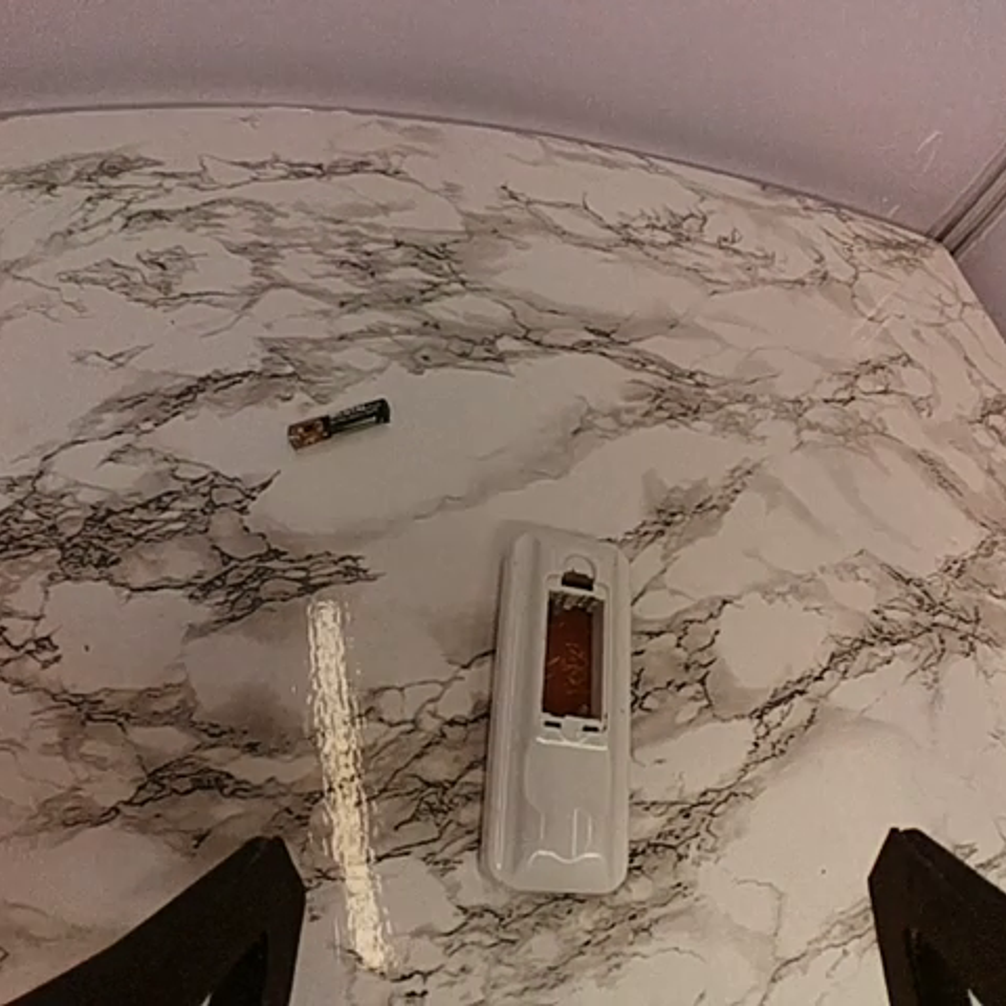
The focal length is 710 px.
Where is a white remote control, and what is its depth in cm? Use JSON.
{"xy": [560, 786], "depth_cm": 22.0}
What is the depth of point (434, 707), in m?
0.239
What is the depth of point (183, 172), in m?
0.319
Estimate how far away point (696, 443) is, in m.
0.345
